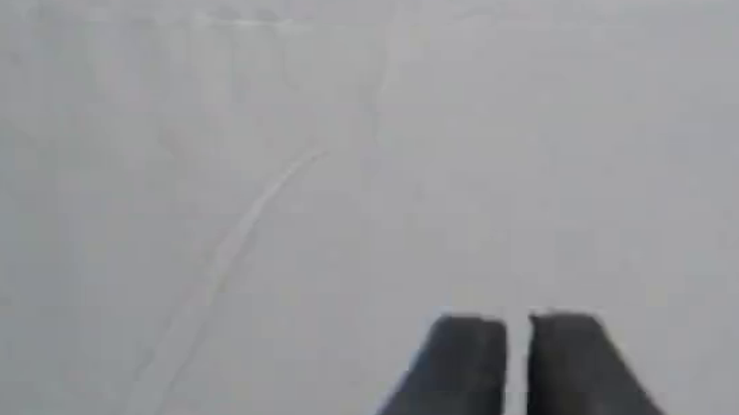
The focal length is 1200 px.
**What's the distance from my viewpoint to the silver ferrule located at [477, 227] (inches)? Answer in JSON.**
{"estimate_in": null}

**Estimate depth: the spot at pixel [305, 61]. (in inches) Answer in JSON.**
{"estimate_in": 20.2}

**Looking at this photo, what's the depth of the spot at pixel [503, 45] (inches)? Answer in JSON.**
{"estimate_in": 19.6}

